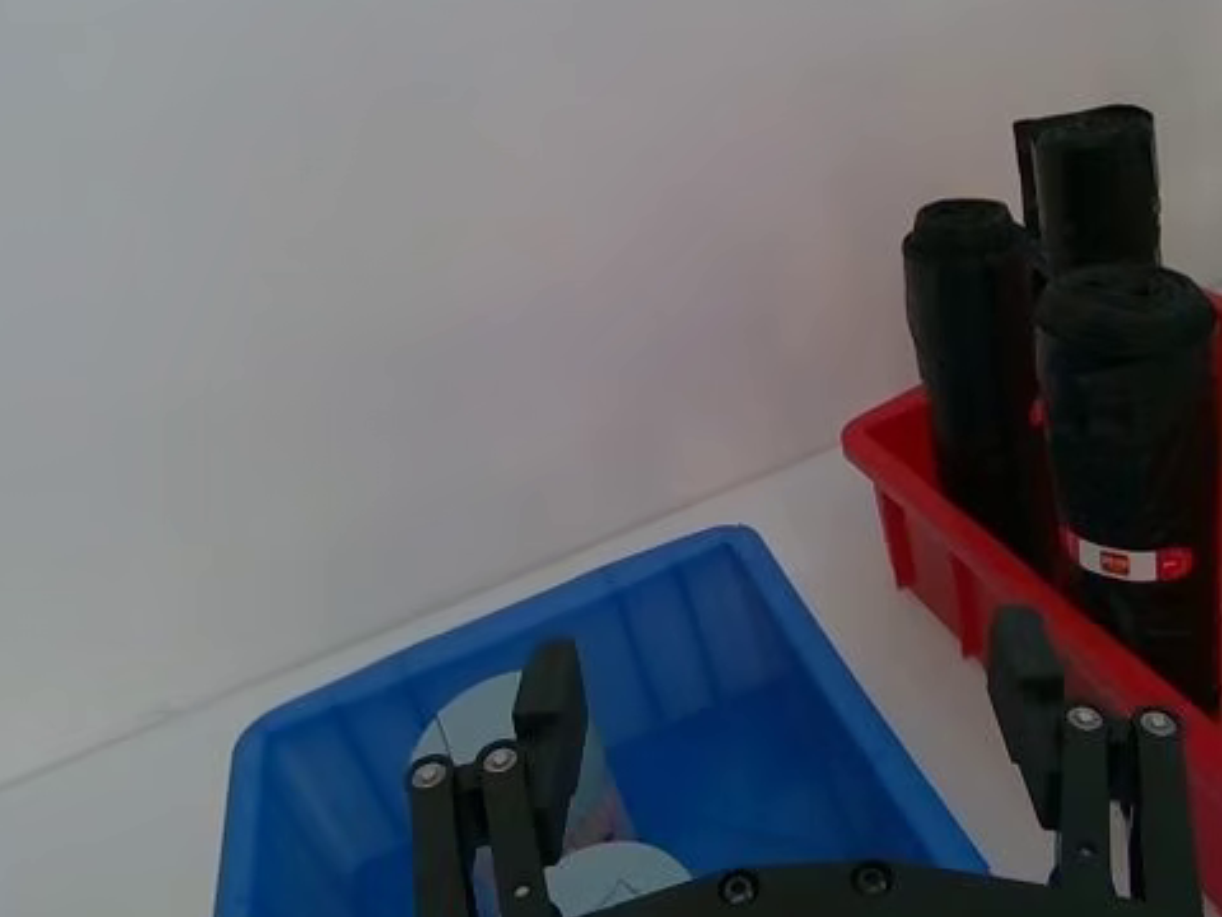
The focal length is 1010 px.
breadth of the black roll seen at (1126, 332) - 4.0cm
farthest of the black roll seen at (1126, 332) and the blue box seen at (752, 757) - the blue box
